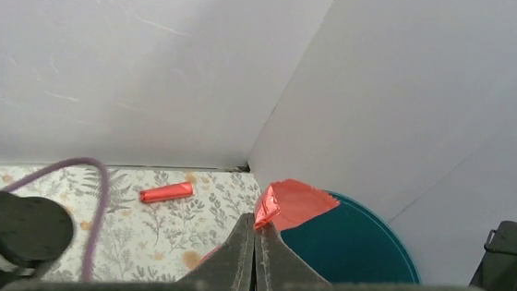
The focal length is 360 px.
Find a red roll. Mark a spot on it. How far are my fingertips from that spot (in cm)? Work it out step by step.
Where the fingertips would meet: pixel (255, 221), depth ≈ 14.9 cm
Red roll: pixel (179, 189), depth ≈ 81.2 cm
Ahead = object depth - fingertip depth = 81.2 - 14.9 = 66.3 cm
Right of the fingertips ≈ -17.6 cm
Down from the fingertips ≈ 1.4 cm
Total distance = sqrt(ahead^2 + right^2 + down^2) = sqrt(66.3^2 + (-17.6)^2 + 1.4^2) = 68.6 cm
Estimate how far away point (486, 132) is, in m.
0.514
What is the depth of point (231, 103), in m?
0.860
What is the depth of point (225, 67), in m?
0.776
